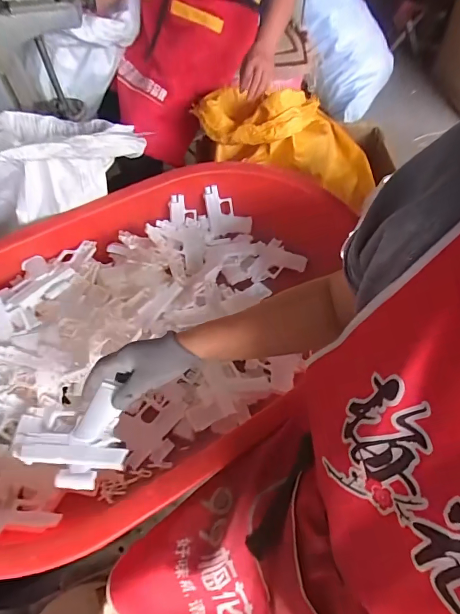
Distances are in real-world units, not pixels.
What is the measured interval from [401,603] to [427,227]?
0.234 meters

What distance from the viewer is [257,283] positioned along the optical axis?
0.895 meters

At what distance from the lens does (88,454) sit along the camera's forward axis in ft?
1.538

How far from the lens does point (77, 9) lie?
0.900 meters

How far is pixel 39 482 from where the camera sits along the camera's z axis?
63.3 cm

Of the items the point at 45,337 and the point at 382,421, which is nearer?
the point at 382,421

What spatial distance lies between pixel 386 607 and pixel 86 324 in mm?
595

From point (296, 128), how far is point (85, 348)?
726 mm

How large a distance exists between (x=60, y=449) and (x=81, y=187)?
555mm

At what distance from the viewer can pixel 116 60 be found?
113.4cm

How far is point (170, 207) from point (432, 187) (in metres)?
0.715

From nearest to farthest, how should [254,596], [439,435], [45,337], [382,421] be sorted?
[439,435] < [382,421] < [254,596] < [45,337]

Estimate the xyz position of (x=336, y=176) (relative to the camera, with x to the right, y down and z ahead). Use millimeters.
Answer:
(321, -394, 1180)

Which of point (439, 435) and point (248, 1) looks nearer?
point (439, 435)

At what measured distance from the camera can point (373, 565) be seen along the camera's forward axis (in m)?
0.259

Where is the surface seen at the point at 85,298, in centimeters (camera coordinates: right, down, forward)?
(-28.0, -1.7, 75.6)

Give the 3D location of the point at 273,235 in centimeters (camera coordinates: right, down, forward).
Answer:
(10.7, -17.3, 94.8)

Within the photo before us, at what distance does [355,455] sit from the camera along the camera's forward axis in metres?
0.269

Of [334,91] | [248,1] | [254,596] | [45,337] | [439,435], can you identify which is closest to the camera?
[439,435]

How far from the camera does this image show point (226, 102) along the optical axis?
101.1 centimetres

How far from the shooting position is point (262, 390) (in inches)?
28.42

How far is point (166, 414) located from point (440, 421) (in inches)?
22.39

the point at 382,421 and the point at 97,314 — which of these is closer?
the point at 382,421
